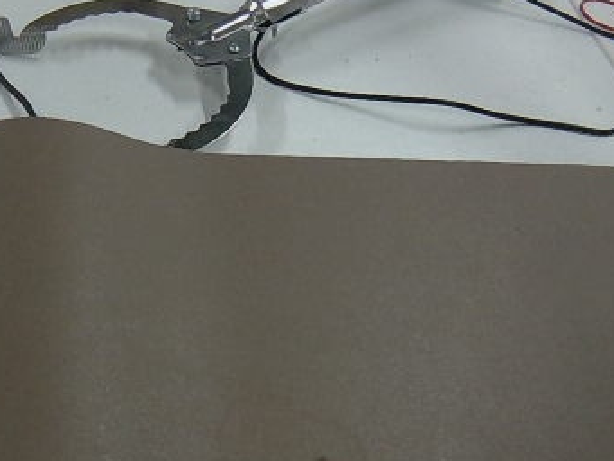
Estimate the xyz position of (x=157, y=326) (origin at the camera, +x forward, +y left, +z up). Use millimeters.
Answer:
(225, 41, -26)

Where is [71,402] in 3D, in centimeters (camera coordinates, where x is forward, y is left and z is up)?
(20.2, 5.9, -4.3)

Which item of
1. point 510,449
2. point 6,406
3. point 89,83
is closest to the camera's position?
point 6,406

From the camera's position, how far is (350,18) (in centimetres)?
56.5

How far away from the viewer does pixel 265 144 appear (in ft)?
1.501

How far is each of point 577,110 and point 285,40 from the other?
18.5cm

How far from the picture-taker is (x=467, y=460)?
0.215m

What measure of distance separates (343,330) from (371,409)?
0.087ft

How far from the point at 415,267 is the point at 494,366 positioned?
0.040 metres

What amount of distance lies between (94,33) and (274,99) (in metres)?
0.115

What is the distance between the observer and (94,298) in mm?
227

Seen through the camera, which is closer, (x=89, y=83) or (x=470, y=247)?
(x=470, y=247)

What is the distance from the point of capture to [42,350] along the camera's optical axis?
0.211 m

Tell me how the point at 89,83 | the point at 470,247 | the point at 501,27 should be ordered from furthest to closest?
the point at 501,27
the point at 89,83
the point at 470,247

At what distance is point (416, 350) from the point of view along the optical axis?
0.238m

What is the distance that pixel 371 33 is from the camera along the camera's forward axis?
55.8 cm

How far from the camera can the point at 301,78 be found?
508mm

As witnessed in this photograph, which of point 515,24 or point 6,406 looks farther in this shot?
point 515,24

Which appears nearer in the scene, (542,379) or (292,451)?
(292,451)

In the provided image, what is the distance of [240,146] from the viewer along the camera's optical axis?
0.452 m

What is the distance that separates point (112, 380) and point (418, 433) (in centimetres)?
8.1

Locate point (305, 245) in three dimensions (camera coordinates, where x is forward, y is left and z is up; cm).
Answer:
(25.9, 0.1, -0.5)
